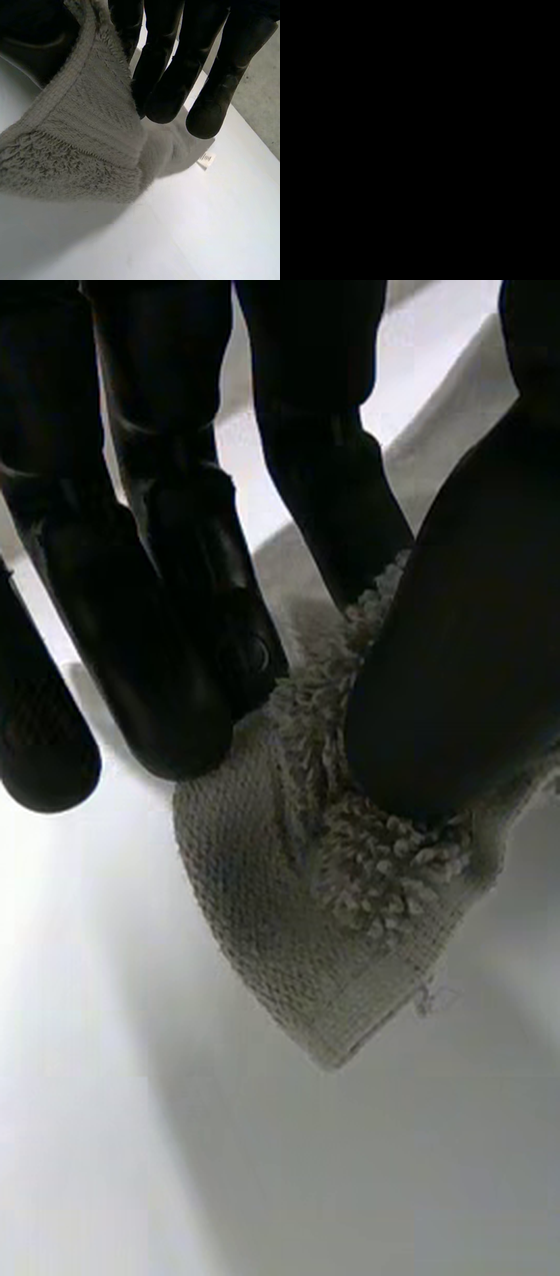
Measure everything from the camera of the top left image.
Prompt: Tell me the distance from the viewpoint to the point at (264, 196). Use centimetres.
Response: 43.5 centimetres.

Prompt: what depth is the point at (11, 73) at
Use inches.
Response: 8.8 inches.

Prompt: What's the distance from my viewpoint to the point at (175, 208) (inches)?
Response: 10.2 inches.

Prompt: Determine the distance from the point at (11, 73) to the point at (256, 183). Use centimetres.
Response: 43.8 centimetres.

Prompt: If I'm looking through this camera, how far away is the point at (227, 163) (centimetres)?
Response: 41.6 centimetres.

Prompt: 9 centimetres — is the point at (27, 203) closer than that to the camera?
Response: No.

